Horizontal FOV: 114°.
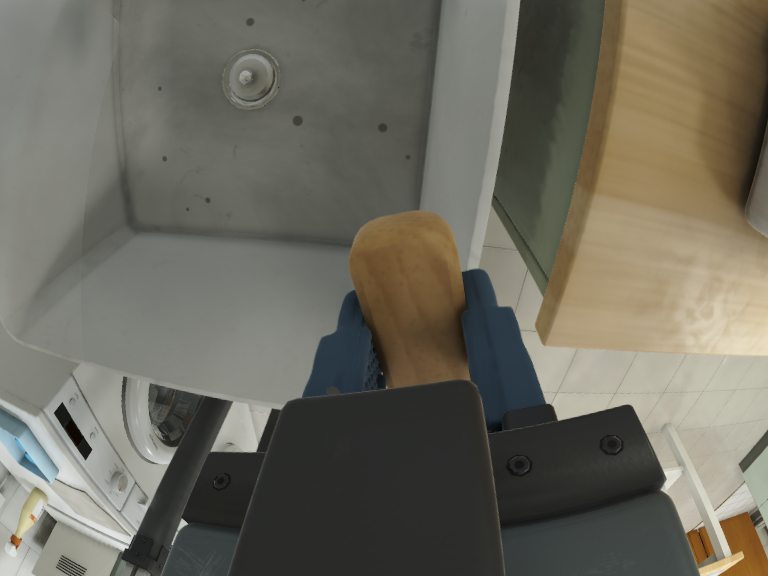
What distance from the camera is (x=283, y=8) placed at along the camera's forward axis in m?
0.412

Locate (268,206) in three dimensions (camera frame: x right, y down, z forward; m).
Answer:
(-0.176, -0.125, 0.563)

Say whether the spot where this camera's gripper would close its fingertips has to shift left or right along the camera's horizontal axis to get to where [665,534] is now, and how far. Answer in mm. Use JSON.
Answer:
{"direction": "right", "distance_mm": 28}

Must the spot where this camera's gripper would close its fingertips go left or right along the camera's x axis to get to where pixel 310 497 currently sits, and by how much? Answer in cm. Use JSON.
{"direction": "left", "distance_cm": 2.4}

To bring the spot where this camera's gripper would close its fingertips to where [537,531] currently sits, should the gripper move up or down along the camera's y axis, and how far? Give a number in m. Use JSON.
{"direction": "down", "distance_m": 0.029}

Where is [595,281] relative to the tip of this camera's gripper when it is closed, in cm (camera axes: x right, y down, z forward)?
(13.6, -1.3, 9.0)

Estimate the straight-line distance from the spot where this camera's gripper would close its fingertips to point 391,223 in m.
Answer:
0.047

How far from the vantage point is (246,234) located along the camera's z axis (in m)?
0.588

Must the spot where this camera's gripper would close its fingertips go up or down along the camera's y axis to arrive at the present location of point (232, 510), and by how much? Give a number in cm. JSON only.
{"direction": "down", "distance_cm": 3.6}

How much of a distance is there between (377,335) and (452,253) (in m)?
0.040

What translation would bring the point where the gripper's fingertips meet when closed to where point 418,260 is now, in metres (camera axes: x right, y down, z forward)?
(-0.004, -0.017, -0.038)

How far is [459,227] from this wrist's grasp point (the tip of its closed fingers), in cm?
13.8

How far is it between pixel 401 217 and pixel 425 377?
0.200 ft

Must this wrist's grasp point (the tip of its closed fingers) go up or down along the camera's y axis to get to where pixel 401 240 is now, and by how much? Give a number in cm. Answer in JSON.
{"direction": "up", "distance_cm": 2.3}

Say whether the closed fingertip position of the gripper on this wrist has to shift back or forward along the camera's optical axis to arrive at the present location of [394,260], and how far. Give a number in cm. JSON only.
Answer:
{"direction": "back", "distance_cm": 3.8}

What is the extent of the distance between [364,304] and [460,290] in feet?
0.106

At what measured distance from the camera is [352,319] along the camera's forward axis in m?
0.135

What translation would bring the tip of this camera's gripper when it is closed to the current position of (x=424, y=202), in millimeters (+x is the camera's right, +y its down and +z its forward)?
(38, -121, 340)

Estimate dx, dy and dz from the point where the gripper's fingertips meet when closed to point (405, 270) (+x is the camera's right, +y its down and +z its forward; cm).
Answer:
(-0.8, -1.4, -3.6)

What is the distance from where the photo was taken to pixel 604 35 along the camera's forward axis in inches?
7.17
